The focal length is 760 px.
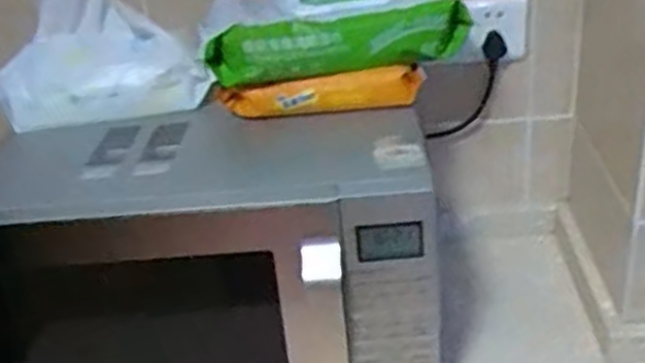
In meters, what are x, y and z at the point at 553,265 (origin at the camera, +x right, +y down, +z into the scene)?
(0.331, 0.120, 1.067)

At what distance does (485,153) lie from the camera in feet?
3.552

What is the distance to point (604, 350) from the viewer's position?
87.6 cm

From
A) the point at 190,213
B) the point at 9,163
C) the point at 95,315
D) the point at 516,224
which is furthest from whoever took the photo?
the point at 516,224

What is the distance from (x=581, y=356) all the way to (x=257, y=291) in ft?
1.405

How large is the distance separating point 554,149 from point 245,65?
513 mm

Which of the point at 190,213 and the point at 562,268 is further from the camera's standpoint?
the point at 562,268

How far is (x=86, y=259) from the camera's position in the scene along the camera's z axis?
0.734m

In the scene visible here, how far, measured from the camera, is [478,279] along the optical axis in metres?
1.056

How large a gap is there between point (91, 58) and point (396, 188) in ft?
1.250

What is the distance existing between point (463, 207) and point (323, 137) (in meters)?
0.388

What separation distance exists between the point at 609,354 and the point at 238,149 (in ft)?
1.619

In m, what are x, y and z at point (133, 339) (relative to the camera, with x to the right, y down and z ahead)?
(-0.194, 0.162, 0.790)

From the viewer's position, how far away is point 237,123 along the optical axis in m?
0.848

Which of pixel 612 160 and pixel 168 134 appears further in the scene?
pixel 612 160

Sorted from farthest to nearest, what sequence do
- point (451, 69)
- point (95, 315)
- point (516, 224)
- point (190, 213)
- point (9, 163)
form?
1. point (516, 224)
2. point (451, 69)
3. point (9, 163)
4. point (95, 315)
5. point (190, 213)

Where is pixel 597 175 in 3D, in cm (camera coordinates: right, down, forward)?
(40.6, -0.8, 109.9)

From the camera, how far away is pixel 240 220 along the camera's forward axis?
2.287ft

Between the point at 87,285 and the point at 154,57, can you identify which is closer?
the point at 87,285

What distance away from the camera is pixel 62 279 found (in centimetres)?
75.4

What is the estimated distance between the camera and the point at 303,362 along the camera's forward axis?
0.787 meters

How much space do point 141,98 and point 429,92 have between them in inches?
14.69

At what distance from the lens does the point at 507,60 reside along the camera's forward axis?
1.003 meters
